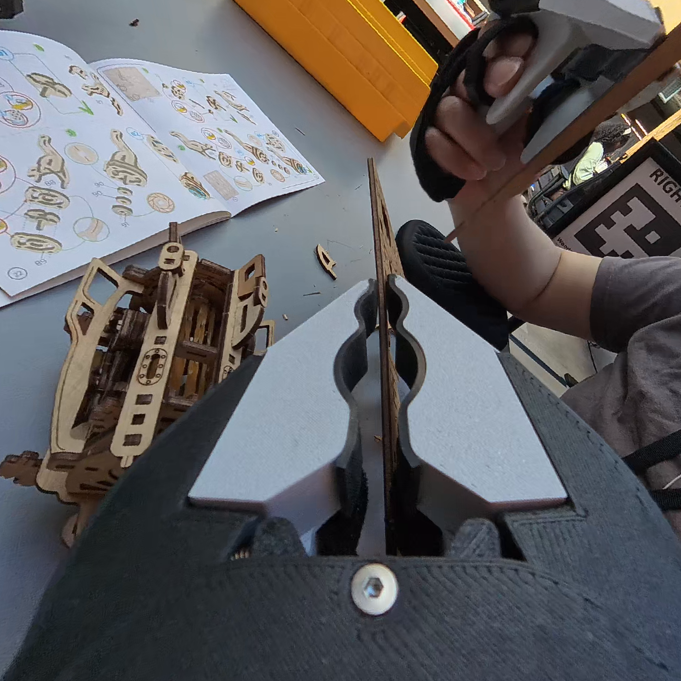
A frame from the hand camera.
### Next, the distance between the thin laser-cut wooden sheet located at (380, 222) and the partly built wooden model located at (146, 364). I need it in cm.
Approximately 10.1 cm

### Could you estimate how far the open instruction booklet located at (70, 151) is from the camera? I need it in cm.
Approximately 22.8 cm

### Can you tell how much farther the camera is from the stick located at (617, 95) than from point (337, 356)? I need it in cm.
Approximately 2.2 cm

